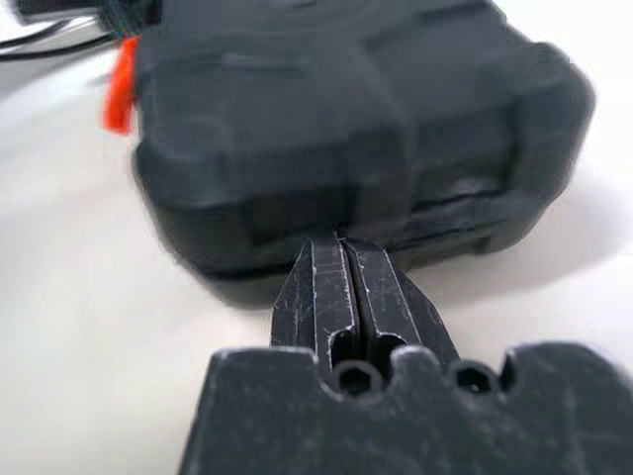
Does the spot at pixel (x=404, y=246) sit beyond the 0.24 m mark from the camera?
No
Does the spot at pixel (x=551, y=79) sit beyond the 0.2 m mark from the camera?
No
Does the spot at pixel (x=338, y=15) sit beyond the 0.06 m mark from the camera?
Yes
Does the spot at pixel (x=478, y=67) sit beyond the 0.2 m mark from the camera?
No
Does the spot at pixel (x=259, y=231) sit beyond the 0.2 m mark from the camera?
No
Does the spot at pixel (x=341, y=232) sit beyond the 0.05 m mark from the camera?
Yes
